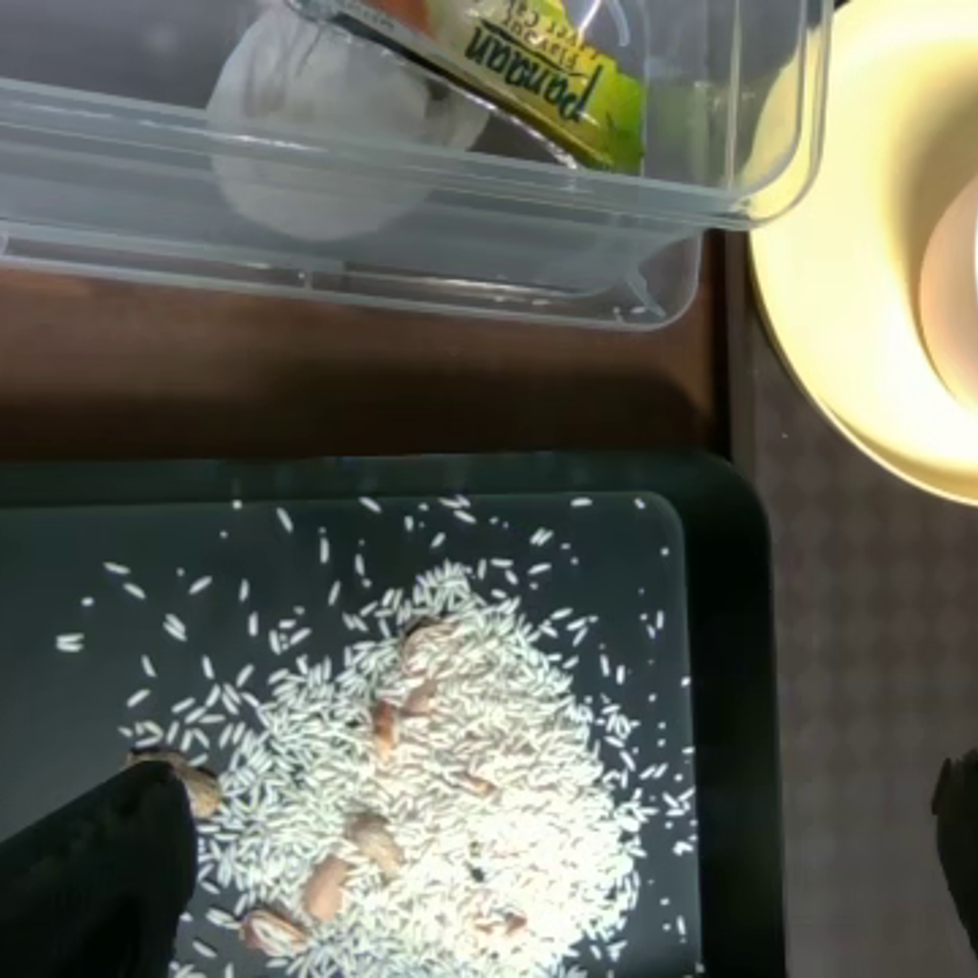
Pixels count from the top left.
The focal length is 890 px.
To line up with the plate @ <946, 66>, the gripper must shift right.
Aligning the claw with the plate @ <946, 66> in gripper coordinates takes 0.139 m right and 0.071 m up.
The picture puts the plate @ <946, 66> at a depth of 0.313 m.
